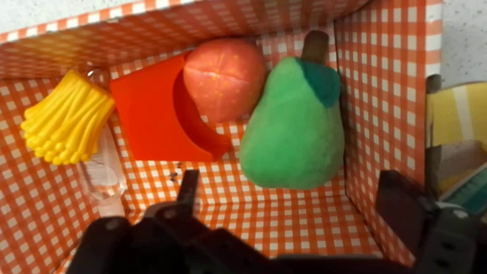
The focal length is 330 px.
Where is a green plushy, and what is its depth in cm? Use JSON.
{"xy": [292, 134], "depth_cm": 18.1}
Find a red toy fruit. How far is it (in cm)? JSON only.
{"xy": [224, 79], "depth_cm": 18.6}
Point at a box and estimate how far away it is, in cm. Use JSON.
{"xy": [381, 63], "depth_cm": 15.9}
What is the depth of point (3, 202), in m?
0.22
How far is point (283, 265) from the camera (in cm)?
8.9
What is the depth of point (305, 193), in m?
0.26
